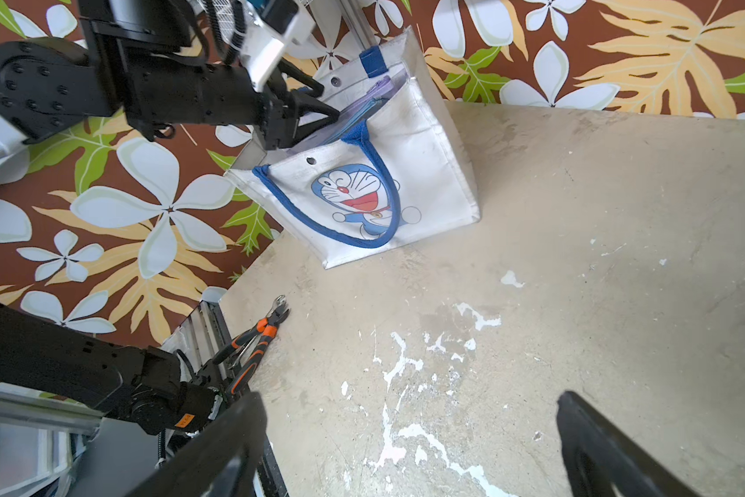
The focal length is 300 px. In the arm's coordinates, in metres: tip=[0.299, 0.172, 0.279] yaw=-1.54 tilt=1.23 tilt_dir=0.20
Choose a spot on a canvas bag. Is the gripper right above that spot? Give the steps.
Canvas bag: pixel (404, 147)
Spot straight below the gripper: (533, 487)
Gap right in the image: about -0.055 m
Gap up in the image: about 0.314 m
Image right, in the arm's axes = (cos(yaw), sin(yaw)) = (cos(-1.54), sin(-1.54)) = (0.031, -1.000)
Image up, in the arm's axes = (-sin(yaw), cos(yaw)) = (1.000, 0.031)
Move = gap right * image right + gap up * image up = -0.055 * (0.031, -1.000) + 0.314 * (1.000, 0.031) = (0.312, 0.065) m
Goal = tip + move = (0.299, 0.172) + (0.312, 0.065) = (0.611, 0.237) m
Length of the move = sqrt(0.312^2 + 0.065^2) = 0.319 m
Lined up (within 0.02 m)? 0.319 >= 0.02, so no
